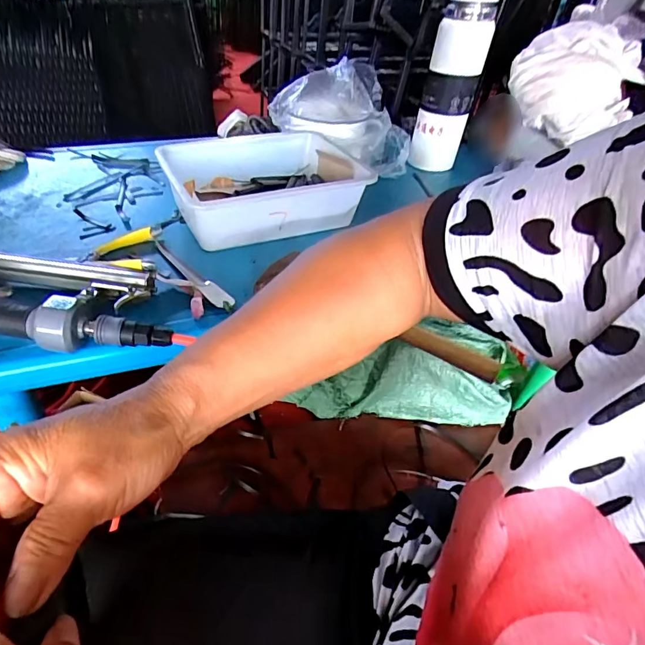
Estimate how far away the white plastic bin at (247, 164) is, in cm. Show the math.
Edge pixels: (174, 199), (376, 174)
Real span ≈ 30.1 cm
Span in the image = √((376 - 174)² + (199 - 174)²) = 204 px
Focal length ≈ 450 px
Depth = focal length · real span / span in the image = 450 · 30.1 / 204 = 66.4 cm
